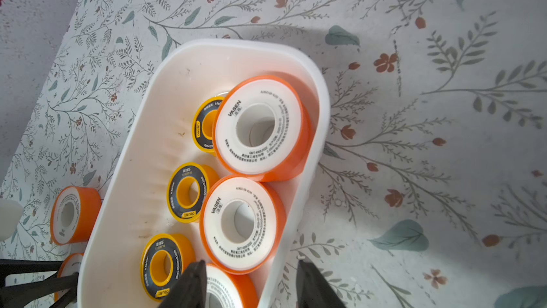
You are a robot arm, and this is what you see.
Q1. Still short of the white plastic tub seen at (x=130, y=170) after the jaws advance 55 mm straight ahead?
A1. Yep

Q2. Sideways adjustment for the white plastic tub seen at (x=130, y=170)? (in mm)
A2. 112 mm left

